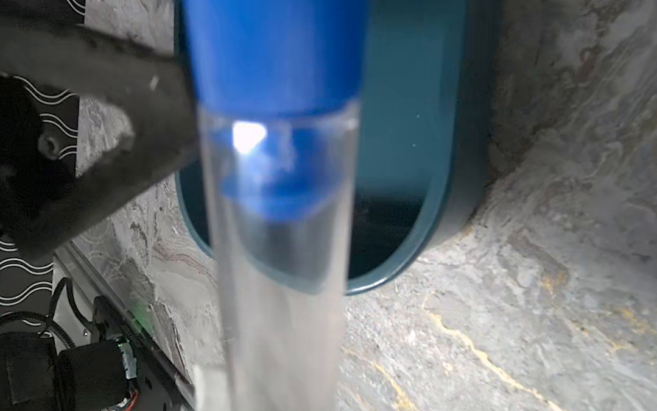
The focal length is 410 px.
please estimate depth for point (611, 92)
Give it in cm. Maybe 15.6 cm.
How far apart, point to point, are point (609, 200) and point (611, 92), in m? Roughly 0.035 m.
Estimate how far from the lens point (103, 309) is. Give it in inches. 17.9 in, roughly.
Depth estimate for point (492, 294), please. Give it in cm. Approximately 18.2 cm.
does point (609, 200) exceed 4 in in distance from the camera yes
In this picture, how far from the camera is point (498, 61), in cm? It's 18.1 cm away.
